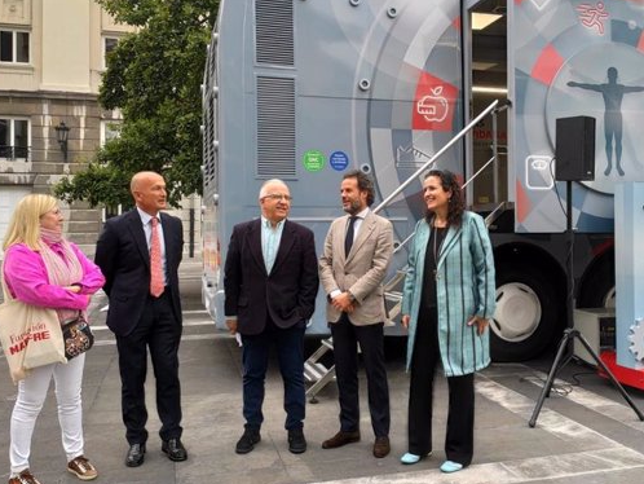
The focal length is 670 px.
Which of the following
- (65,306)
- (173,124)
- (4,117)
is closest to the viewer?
(65,306)

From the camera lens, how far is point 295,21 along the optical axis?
6.11 m

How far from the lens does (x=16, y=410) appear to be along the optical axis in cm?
392

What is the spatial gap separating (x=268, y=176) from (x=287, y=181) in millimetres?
182

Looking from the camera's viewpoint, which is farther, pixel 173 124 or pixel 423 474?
pixel 173 124

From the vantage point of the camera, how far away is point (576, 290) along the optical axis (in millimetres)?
6713

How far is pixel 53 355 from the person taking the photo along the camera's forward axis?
12.5 ft

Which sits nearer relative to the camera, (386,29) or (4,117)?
(386,29)

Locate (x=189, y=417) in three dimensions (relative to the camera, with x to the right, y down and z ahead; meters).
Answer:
(-1.03, 1.37, 5.38)

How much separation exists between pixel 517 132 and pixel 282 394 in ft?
10.3

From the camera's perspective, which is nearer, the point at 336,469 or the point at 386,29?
the point at 336,469

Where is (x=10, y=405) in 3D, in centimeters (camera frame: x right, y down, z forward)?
(-262, 138, 592)

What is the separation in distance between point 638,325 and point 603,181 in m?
1.44

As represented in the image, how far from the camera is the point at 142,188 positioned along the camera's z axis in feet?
13.9

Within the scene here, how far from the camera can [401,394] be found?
590cm

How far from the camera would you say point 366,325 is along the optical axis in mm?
4399

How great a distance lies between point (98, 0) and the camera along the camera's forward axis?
629 inches

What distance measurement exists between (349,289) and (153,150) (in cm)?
992

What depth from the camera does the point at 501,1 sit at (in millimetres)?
6395

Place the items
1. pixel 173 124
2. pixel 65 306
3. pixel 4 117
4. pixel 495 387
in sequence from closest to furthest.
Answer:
pixel 65 306
pixel 495 387
pixel 173 124
pixel 4 117

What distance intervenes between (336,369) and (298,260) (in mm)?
790

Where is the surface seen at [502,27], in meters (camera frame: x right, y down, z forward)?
(2.02, -2.40, 7.37)

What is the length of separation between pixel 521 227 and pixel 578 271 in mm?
1205
